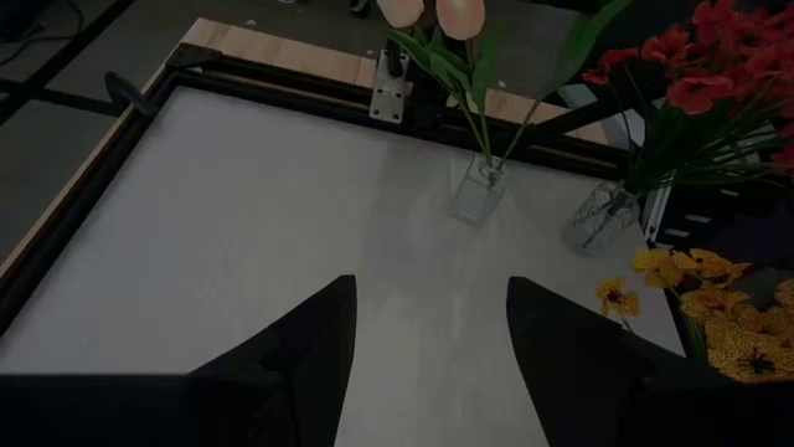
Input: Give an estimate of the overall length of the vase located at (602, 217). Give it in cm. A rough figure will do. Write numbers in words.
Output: Eleven centimetres
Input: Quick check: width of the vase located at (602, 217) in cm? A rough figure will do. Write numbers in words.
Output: Six centimetres
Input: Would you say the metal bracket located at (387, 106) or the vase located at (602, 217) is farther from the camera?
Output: The metal bracket
